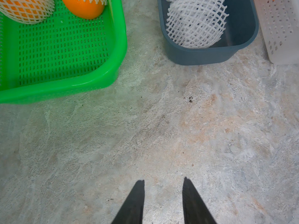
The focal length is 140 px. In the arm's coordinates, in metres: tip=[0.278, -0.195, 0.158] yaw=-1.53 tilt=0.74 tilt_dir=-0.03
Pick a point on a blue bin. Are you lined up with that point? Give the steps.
Blue bin: at (248, 29)
Where the gripper would land if it went straight down: (160, 160)
Offset right in the image ~ 0.152 m
Offset up in the image ~ 0.205 m
Image right, in the arm's axes = (cos(yaw), sin(yaw)) = (cos(-1.53), sin(-1.53)) = (0.041, -0.999)
Image up, in the arm's axes = (-sin(yaw), cos(yaw)) = (0.999, 0.041)
Move = offset right * image right + offset up * image up = 0.152 * (0.041, -0.999) + 0.205 * (0.999, 0.041) = (0.211, -0.143) m
Goal = tip + move = (0.278, -0.195) + (0.211, -0.143) = (0.489, -0.338) m
Length of the move = sqrt(0.211**2 + (-0.143)**2) = 0.255 m
Lined up (within 0.02 m)? 0.255 >= 0.02, so no
